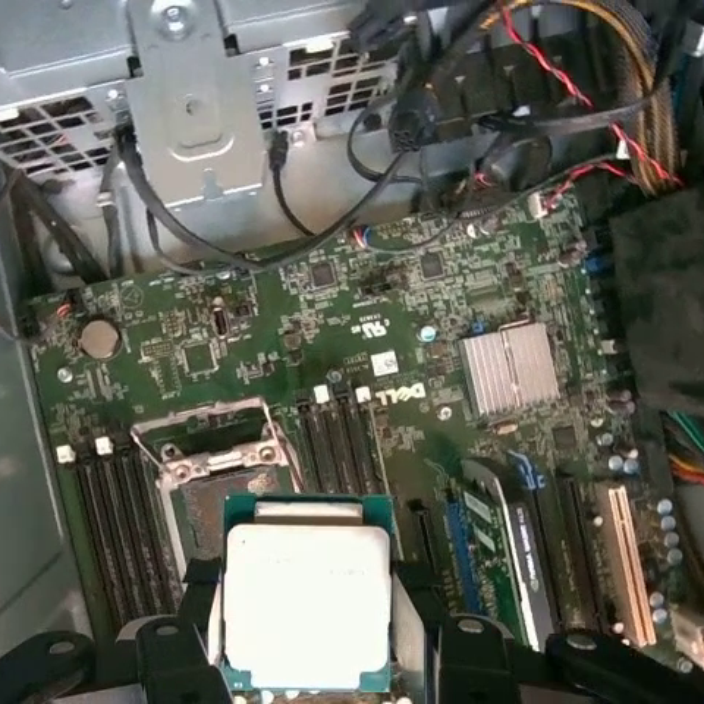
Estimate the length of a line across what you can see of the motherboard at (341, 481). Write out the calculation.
Actual span: about 31.5 cm
Endpoints: (72, 539), (641, 417)
Apparent span = sqrt((641 - 72)^2 + (539 - 417)^2) = 582 px
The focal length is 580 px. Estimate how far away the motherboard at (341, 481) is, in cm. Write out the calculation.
Distance = focal length * actual span / apparent span = 580 * 31.5 / 582 = 31.4 cm
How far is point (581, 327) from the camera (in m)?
0.314
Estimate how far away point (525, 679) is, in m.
0.100
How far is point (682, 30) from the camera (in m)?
0.224
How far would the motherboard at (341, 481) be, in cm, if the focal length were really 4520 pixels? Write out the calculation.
Distance = focal length * actual span / apparent span = 4520 * 31.5 / 582 = 244.6 cm
